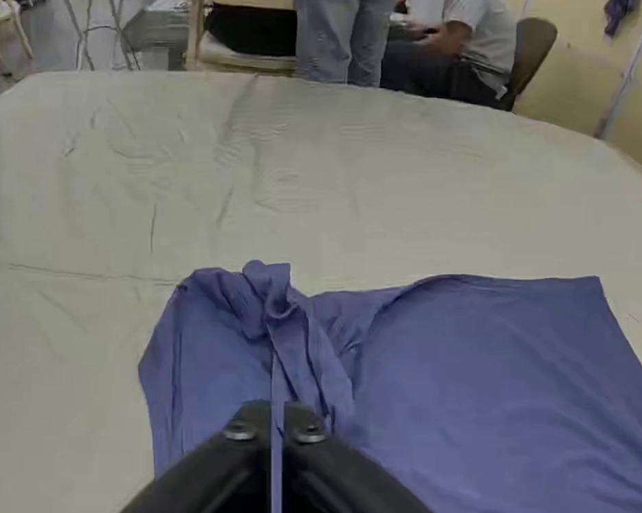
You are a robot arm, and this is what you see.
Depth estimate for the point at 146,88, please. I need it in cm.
Approximately 74.6 cm.
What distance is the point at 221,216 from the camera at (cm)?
The point at 221,216 sits about 47.6 cm away.
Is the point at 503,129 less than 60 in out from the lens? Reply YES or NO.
YES
